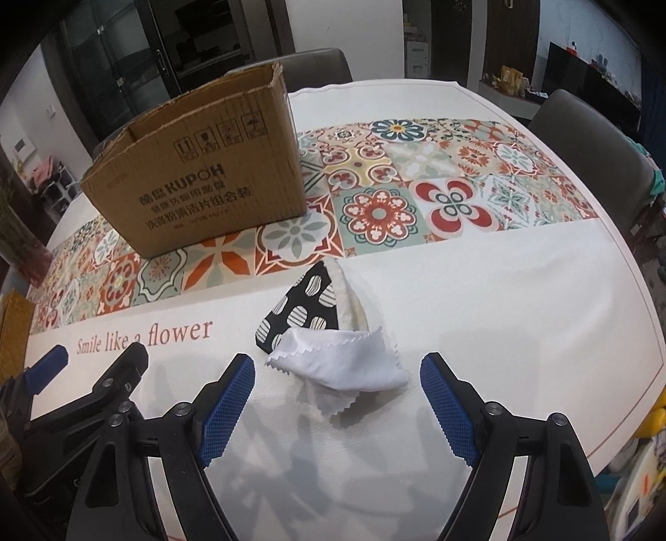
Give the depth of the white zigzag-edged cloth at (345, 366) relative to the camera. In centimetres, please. 14.3 centimetres.
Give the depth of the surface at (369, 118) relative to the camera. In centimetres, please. 40.0 centimetres.
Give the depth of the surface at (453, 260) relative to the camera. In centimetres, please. 23.0 centimetres.
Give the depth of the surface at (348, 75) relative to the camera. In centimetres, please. 54.5 centimetres.
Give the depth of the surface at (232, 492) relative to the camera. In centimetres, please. 14.6 centimetres.
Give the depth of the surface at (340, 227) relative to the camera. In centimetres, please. 26.3 centimetres.
